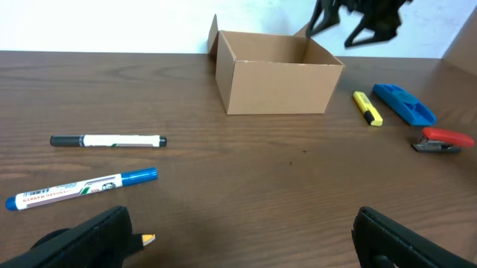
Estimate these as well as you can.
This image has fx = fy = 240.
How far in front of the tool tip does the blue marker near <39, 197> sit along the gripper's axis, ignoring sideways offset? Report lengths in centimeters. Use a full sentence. Projected onto the approach axis, the distance from the fingertips to the blue marker near <39, 197> comes to 11.5 cm.
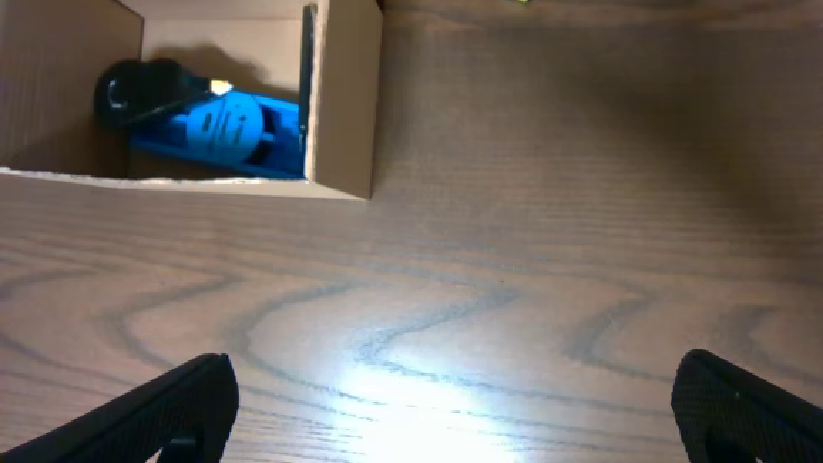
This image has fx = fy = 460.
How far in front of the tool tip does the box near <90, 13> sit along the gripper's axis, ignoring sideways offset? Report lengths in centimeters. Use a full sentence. Projected onto the approach axis, the distance from the fingertips to the box near <90, 13> comes to 25.8 cm.
